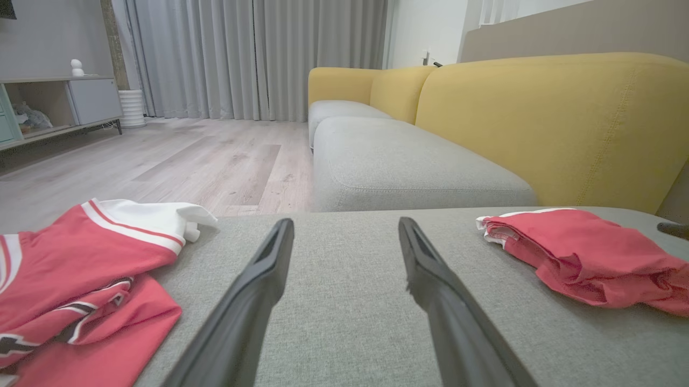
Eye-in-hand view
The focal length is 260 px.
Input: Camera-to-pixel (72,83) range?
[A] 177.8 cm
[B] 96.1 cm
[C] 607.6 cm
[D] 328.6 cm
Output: A
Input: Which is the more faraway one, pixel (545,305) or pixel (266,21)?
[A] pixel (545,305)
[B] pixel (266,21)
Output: B
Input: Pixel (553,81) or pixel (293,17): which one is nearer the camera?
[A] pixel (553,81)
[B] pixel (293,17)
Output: A
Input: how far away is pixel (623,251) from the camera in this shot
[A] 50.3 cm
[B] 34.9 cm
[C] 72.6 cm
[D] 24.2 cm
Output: D
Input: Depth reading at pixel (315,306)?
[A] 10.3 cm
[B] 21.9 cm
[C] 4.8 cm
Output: B
